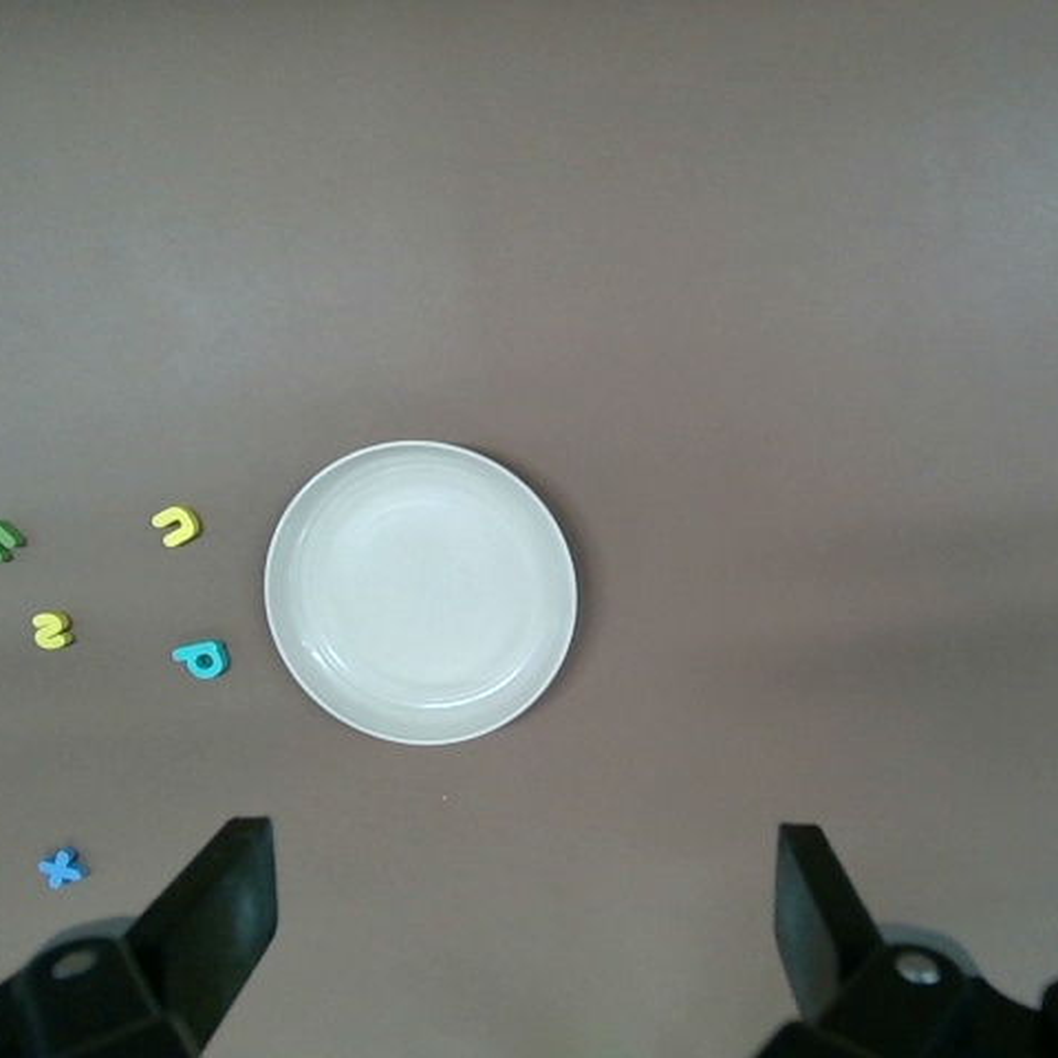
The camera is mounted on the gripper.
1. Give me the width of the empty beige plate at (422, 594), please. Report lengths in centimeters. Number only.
19.9
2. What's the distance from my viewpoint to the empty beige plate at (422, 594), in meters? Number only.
0.560
